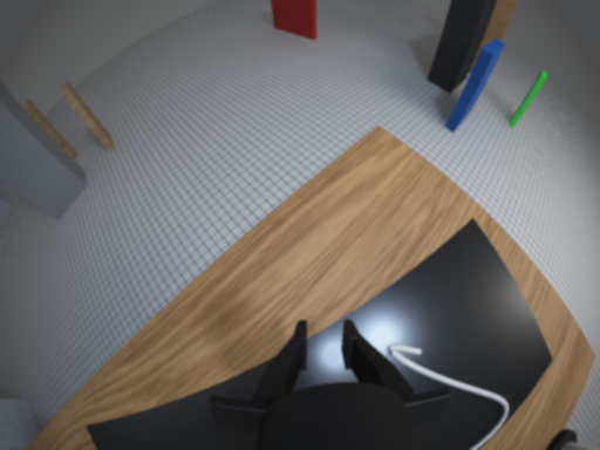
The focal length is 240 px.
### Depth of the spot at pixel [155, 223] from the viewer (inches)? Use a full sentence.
Looking through the camera, the spot at pixel [155, 223] is about 41.3 in away.

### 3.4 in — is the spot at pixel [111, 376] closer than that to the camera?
nope

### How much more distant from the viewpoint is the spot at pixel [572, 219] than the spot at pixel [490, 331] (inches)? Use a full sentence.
Subtracting the depth of the spot at pixel [490, 331] from that of the spot at pixel [572, 219] gives 28.0 in.

